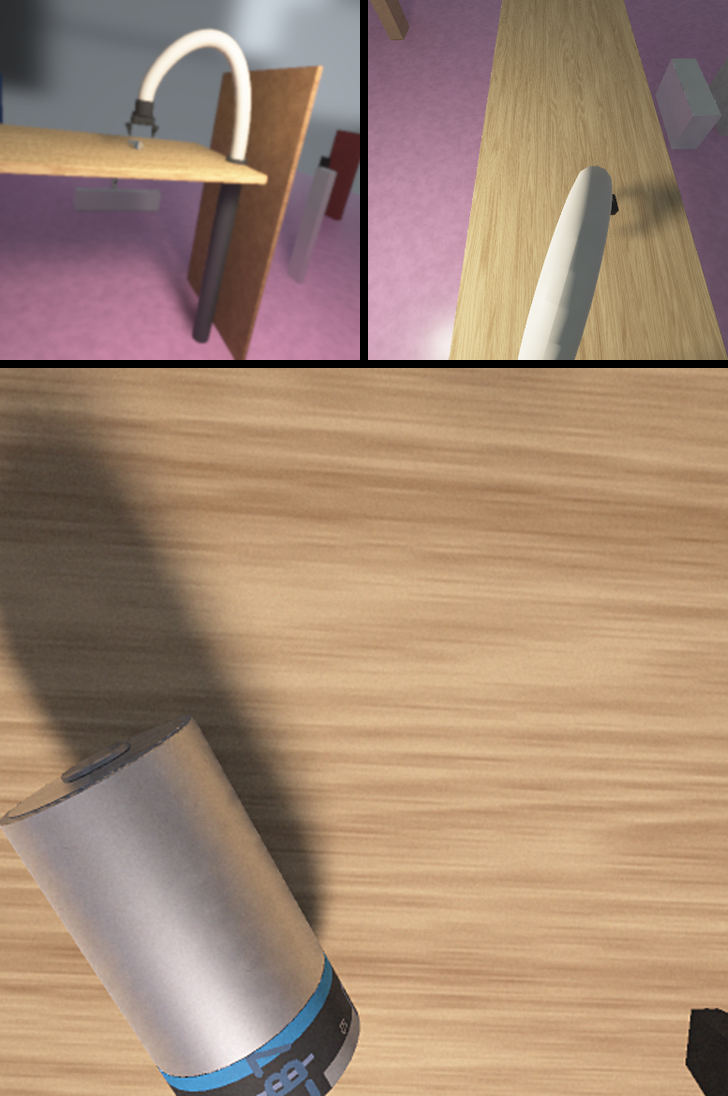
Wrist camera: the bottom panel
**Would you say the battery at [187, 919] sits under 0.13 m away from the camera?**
yes

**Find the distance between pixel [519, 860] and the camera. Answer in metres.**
0.133 m

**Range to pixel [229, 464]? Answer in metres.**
0.112 m

